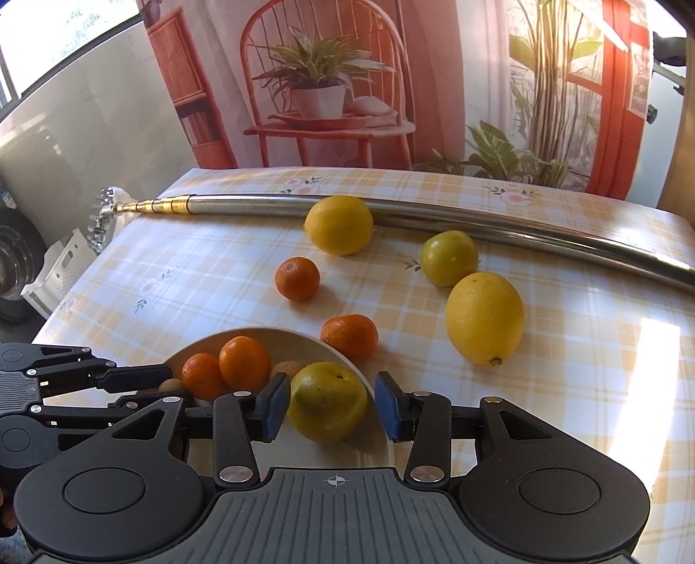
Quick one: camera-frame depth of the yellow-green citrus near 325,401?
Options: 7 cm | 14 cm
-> 14 cm
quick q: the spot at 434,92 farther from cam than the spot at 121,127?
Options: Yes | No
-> No
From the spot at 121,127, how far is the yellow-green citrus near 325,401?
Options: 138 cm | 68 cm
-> 138 cm
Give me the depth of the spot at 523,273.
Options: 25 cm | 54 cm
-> 25 cm
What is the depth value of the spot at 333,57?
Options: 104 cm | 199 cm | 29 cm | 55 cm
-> 55 cm
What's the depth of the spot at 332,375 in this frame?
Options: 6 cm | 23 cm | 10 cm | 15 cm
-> 15 cm
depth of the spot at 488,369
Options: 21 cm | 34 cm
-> 21 cm
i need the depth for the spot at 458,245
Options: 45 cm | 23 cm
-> 23 cm
